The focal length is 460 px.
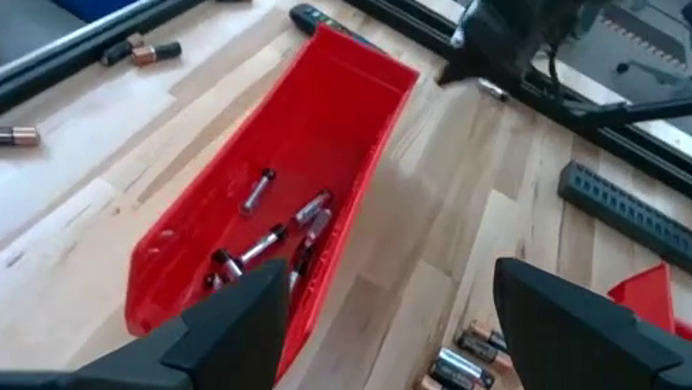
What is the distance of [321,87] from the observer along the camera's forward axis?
0.46 metres

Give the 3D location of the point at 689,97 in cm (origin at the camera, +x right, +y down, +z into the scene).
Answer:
(44.1, -12.5, 57.6)

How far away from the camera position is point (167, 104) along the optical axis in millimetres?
444

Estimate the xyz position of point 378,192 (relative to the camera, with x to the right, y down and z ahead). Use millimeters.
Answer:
(32, -2, 460)

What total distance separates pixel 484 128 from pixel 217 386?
56.6 cm

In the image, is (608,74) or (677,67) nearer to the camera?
(608,74)

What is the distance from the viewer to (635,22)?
3508 mm

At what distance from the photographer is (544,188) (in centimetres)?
54.8

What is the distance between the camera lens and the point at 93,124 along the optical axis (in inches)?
15.88

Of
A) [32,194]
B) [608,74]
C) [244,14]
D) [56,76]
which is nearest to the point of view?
[32,194]

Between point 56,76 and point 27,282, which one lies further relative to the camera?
point 56,76

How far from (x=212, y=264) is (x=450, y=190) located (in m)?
0.26

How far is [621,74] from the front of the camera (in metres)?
2.94

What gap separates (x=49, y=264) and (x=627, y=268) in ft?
1.81

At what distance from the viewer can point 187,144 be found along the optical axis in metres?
0.42

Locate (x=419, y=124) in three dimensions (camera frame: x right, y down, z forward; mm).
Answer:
(87, -84, 548)

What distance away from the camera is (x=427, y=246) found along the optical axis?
43.7 centimetres

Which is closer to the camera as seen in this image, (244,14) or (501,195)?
(501,195)

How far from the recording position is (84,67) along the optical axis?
1.438 feet

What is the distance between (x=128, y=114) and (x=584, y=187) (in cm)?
49.6

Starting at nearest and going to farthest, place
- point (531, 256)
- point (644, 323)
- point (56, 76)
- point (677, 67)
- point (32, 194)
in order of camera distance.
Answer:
point (644, 323) < point (32, 194) < point (56, 76) < point (531, 256) < point (677, 67)

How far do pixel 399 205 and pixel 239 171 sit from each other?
0.17 m

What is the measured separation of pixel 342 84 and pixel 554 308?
39.4 centimetres
